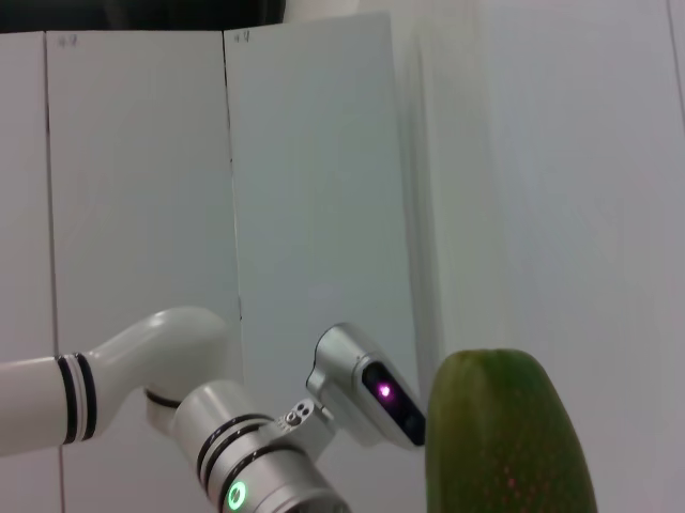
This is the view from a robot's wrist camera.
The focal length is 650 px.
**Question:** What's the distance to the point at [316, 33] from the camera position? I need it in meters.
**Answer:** Approx. 1.33 m

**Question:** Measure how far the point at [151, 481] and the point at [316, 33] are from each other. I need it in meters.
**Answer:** Approx. 0.94 m

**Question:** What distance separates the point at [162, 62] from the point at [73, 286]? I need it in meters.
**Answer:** Approx. 0.48 m

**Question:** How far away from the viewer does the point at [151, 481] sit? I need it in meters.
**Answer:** Approx. 1.22 m

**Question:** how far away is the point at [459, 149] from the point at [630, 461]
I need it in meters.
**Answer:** Approx. 0.57 m

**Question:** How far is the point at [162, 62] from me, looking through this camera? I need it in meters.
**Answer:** Approx. 1.32 m

